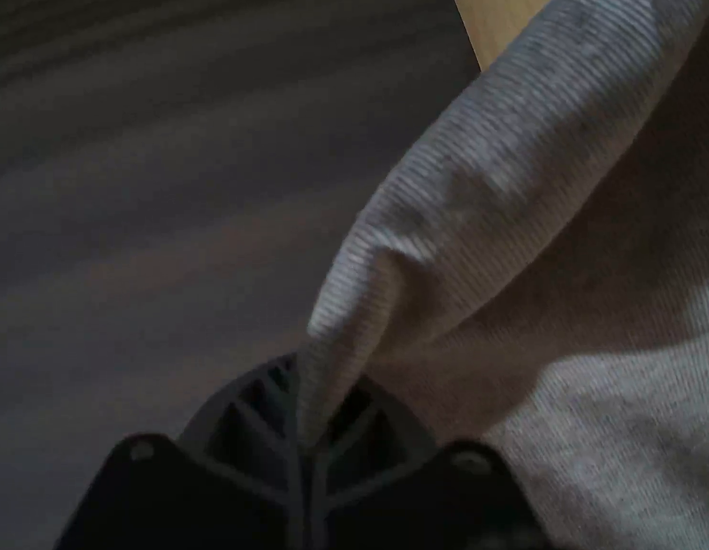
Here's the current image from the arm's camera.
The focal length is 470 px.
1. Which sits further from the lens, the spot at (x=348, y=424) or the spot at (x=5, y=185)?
The spot at (x=5, y=185).
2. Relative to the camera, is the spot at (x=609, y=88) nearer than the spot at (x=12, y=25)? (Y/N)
Y.
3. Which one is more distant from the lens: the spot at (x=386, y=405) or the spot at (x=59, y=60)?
The spot at (x=59, y=60).
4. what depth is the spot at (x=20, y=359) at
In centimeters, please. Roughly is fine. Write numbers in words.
Seventy-eight centimetres.
